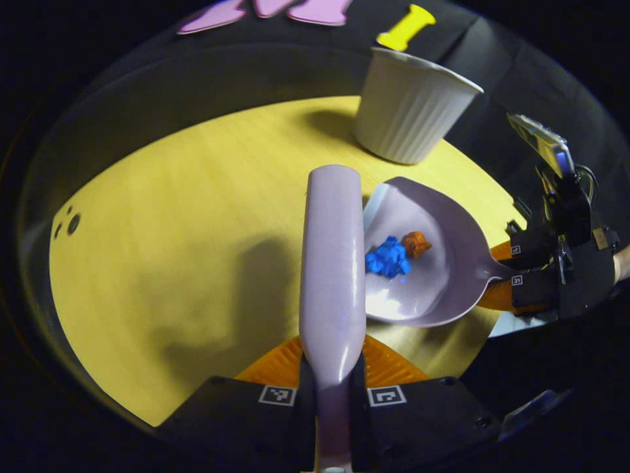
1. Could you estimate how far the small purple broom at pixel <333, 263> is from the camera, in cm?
about 11 cm
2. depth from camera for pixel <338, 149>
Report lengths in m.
about 0.28 m
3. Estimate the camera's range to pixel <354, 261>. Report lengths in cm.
about 11 cm
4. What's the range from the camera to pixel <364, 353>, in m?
about 0.10 m
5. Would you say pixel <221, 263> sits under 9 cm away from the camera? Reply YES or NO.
NO
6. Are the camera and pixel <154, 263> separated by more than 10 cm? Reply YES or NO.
YES
